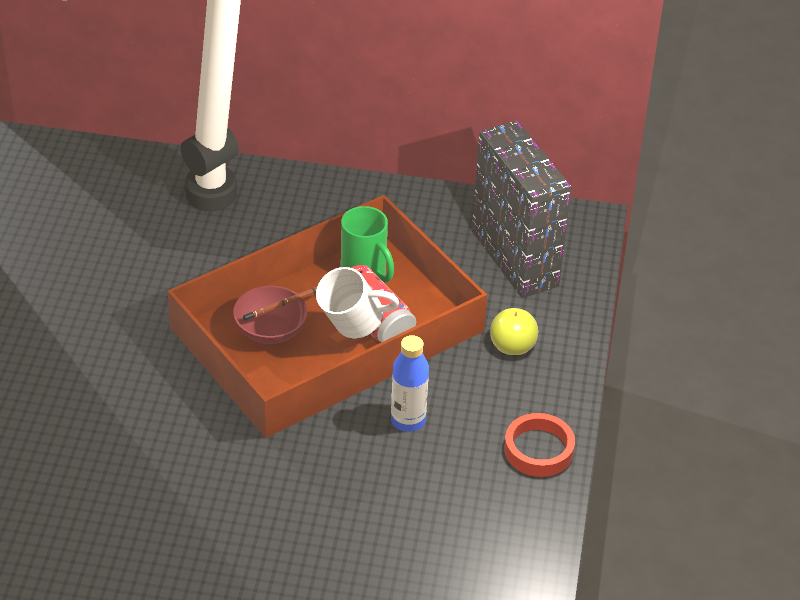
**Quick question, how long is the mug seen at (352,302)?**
0.10 m

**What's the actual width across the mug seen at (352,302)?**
0.07 m

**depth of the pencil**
2.92 m

